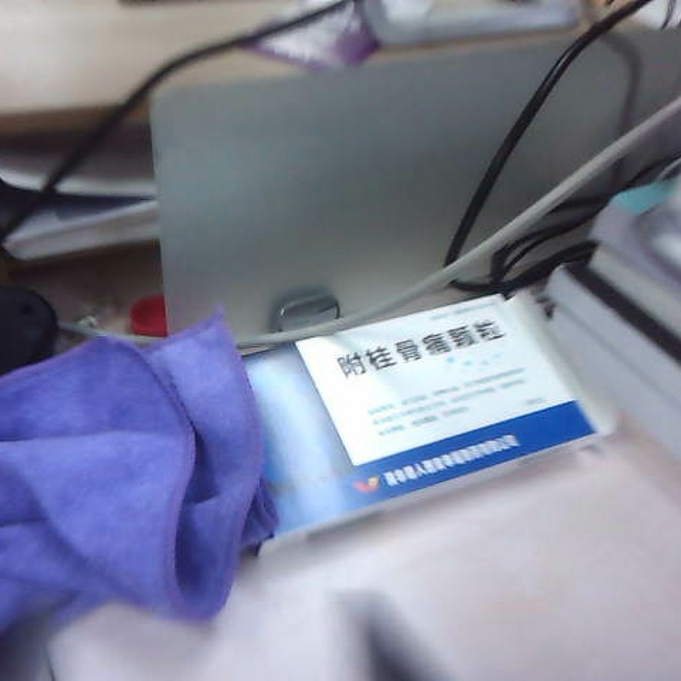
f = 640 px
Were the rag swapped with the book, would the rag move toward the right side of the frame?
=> yes
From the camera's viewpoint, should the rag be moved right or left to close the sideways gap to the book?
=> right
